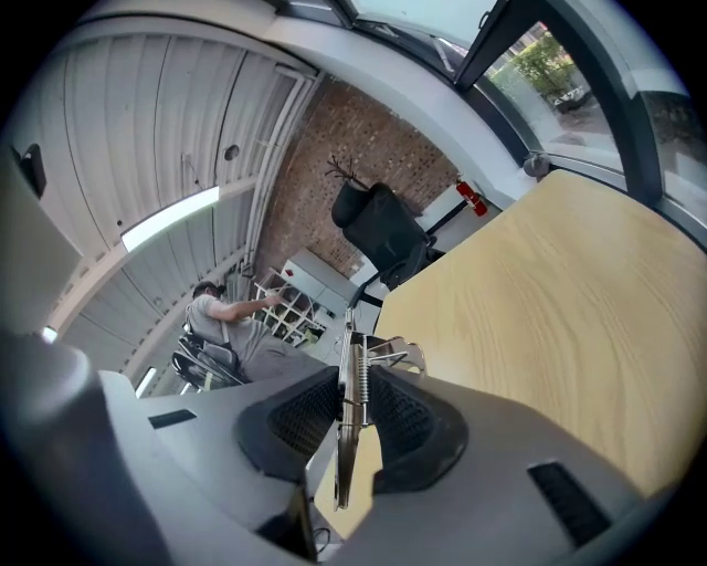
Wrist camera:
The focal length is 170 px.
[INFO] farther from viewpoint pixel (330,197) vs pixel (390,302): Pixel (330,197)
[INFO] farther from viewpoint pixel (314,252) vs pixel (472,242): Pixel (314,252)
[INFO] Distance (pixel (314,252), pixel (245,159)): 2.02 meters
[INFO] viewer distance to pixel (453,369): 0.21 meters
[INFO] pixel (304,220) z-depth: 2.87 meters
